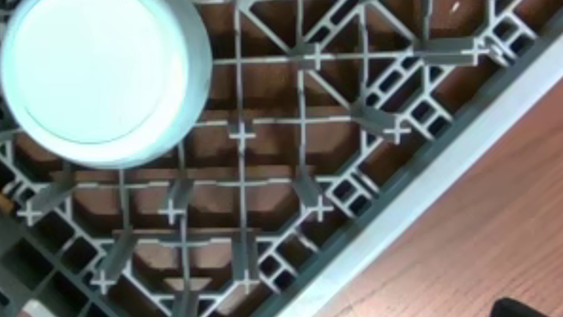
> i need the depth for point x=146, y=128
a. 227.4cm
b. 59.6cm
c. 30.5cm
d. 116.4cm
c
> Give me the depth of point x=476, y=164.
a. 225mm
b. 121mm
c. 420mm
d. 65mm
c
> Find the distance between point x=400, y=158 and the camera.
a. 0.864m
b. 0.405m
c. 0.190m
b
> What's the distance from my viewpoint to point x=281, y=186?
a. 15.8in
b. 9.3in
a
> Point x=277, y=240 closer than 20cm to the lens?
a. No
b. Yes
a
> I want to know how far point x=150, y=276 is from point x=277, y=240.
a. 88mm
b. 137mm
a
